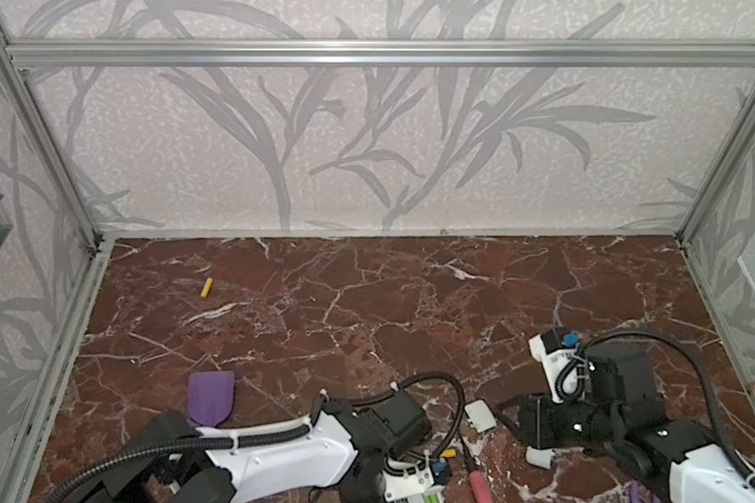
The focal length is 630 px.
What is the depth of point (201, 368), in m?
1.06
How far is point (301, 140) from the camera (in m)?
1.13
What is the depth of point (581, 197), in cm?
123.7
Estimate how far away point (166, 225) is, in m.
1.28
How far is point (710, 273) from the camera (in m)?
1.23
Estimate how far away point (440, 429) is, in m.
0.98
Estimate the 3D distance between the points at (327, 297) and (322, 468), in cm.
56.1
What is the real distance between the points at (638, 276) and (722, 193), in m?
0.21
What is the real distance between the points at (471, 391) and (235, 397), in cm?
38.5
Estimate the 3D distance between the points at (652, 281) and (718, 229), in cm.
17.3
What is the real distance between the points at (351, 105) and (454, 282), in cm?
37.2
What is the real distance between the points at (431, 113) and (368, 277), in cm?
31.9
